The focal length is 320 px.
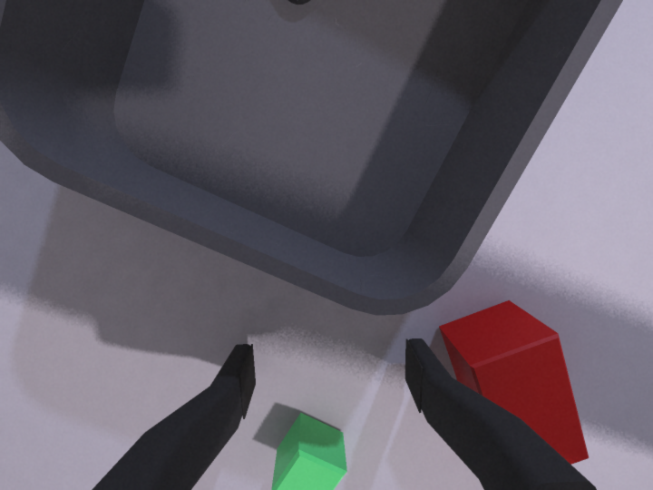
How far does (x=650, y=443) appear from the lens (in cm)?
16.8

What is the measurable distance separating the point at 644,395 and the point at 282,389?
0.589ft

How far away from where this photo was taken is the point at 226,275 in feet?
0.46

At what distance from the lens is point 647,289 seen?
14.8 cm

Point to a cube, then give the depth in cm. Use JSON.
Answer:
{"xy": [309, 456], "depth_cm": 13.5}

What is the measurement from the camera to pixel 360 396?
15.6 centimetres

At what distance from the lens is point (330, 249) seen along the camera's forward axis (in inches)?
5.13

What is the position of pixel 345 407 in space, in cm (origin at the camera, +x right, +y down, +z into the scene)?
(0.9, 7.9, 15.7)

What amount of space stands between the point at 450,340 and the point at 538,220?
0.06 meters

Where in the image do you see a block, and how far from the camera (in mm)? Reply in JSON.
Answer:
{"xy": [518, 372], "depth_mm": 119}

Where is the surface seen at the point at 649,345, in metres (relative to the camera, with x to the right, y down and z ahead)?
(0.155, 0.048, 0.155)

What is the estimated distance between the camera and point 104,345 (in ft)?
0.48

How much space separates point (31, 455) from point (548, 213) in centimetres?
26.6

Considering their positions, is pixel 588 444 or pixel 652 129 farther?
pixel 588 444

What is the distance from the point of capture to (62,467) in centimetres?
16.0

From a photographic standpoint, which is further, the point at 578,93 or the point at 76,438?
the point at 76,438

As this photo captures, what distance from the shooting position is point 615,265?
5.72 inches

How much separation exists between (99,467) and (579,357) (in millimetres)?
240

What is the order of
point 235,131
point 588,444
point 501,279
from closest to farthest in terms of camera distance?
point 235,131 < point 501,279 < point 588,444
